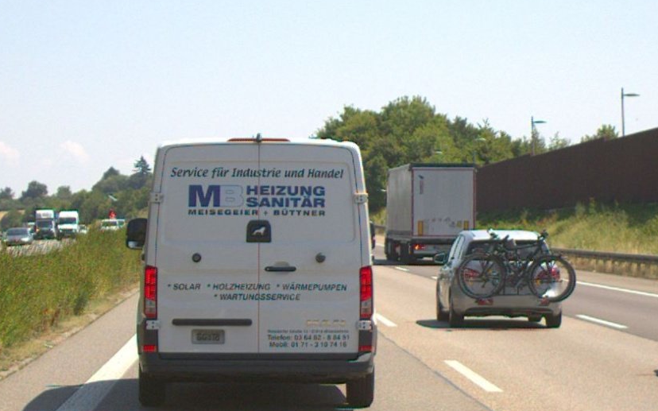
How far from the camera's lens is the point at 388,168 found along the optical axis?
21347mm

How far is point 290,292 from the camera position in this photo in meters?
21.2

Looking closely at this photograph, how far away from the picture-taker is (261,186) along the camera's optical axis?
21.3 metres

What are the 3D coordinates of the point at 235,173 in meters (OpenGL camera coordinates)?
(-0.73, 0.25, -21.28)

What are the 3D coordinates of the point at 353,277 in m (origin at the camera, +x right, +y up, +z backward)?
(0.19, -0.56, -21.25)

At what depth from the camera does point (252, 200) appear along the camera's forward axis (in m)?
21.3

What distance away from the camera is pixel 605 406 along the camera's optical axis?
2414 cm

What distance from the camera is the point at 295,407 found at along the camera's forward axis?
2334 centimetres

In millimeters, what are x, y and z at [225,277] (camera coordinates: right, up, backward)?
(-807, -558, -21207)

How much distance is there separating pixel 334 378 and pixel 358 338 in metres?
0.37

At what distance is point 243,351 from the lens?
21190 mm

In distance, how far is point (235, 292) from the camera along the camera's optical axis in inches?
835

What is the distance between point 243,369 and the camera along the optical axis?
69.3 ft

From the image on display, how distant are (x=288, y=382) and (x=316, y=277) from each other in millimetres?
860
